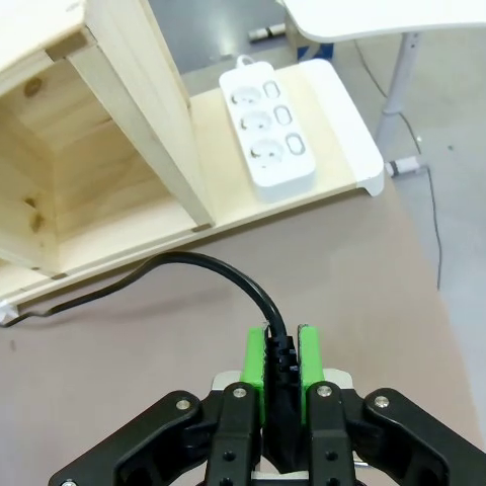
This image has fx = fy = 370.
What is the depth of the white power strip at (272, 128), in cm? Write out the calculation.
Real size ≈ 6.7 cm
Endpoints: (239, 140), (297, 121)
Size in the image = √((297 - 239)² + (140 - 121)²) = 61 px
Distance from the camera = focal length · real size / size in the image = 370 · 6.7 / 61 = 40.6 cm
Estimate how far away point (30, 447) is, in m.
0.391
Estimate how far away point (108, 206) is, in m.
0.403
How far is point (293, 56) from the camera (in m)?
1.695
